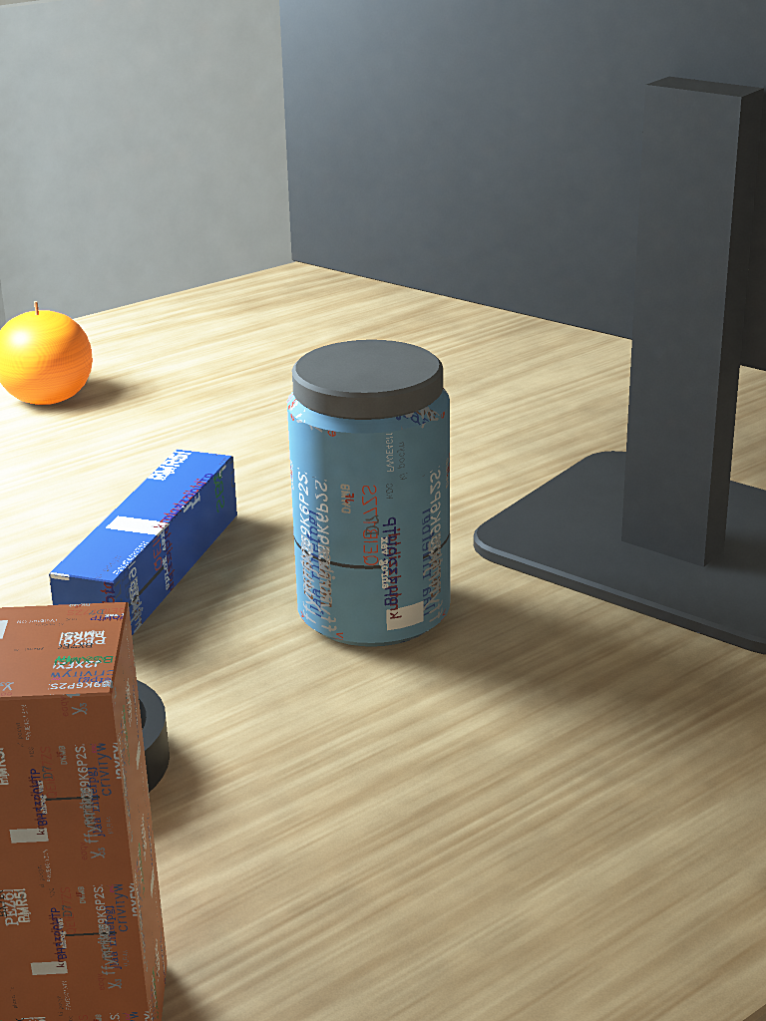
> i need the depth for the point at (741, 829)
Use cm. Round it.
about 72 cm
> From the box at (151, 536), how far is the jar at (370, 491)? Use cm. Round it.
about 15 cm
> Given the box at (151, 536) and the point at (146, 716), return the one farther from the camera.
the box at (151, 536)
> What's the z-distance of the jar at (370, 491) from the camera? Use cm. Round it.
about 82 cm
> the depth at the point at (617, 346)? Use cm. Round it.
about 127 cm
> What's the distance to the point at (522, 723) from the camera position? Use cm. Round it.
about 80 cm
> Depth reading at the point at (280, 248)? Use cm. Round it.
about 293 cm
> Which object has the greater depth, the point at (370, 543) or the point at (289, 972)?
the point at (370, 543)
